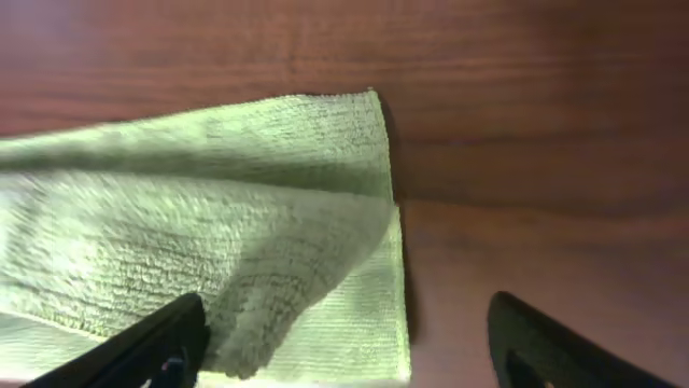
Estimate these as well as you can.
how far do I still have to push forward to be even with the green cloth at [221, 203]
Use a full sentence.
The gripper's remaining advance to be level with the green cloth at [221, 203] is 0.065 meters.
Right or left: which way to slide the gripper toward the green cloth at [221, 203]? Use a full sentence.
In the photo, the green cloth at [221, 203] is found to the left of the gripper.
